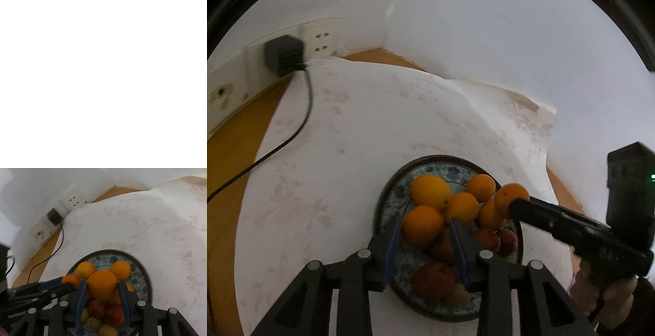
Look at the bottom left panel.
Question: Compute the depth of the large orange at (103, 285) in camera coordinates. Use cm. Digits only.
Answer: 11.1

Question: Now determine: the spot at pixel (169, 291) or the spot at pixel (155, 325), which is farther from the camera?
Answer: spot at pixel (169, 291)

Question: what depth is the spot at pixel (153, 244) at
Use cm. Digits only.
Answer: 18.8

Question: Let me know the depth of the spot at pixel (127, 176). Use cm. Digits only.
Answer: 31.2

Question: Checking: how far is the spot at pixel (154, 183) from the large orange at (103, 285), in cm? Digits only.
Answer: 31.4

